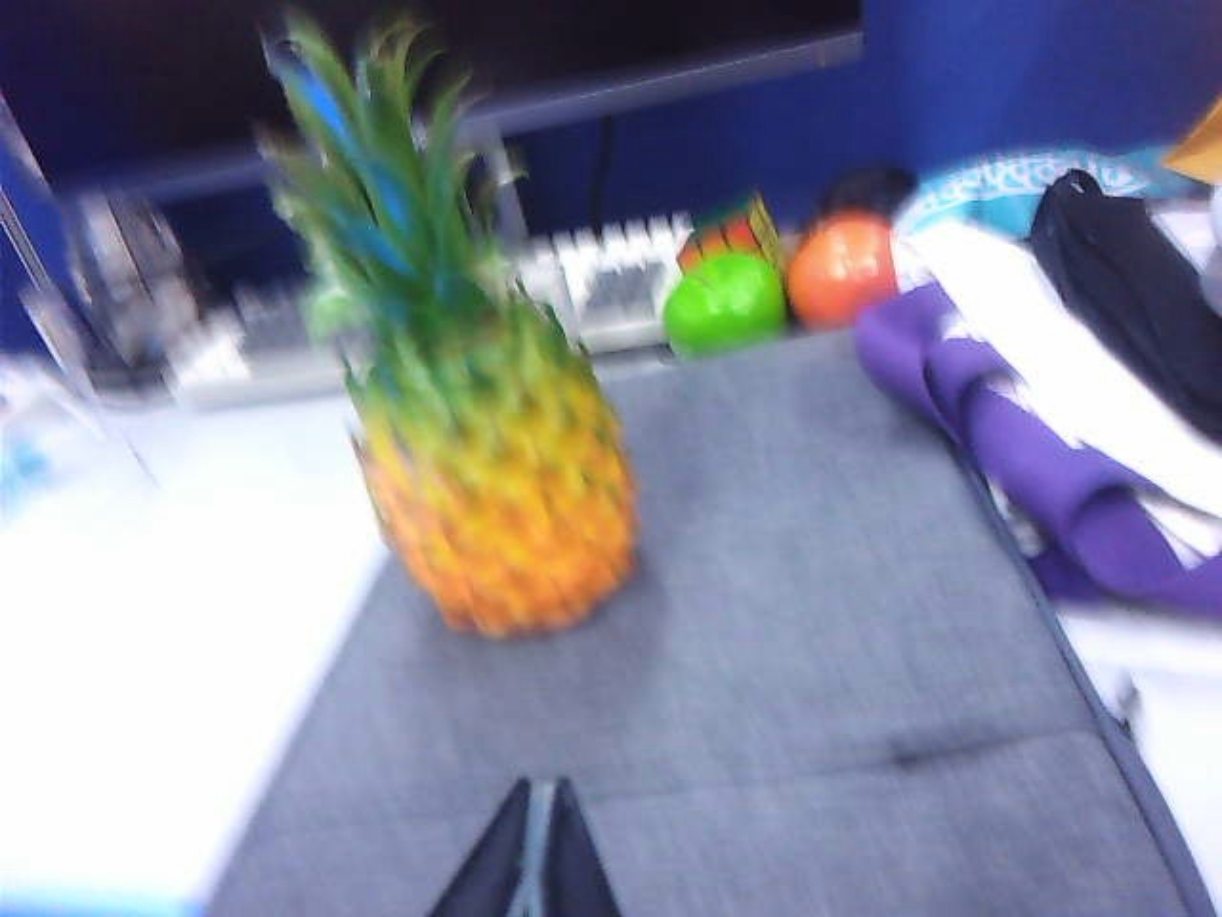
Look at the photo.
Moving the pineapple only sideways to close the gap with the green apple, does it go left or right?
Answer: right
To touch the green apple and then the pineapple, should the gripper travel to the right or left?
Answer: left
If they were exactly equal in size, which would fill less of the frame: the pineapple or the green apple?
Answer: the green apple
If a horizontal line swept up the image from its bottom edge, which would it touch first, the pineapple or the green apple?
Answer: the pineapple
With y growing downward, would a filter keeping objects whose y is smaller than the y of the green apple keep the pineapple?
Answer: no
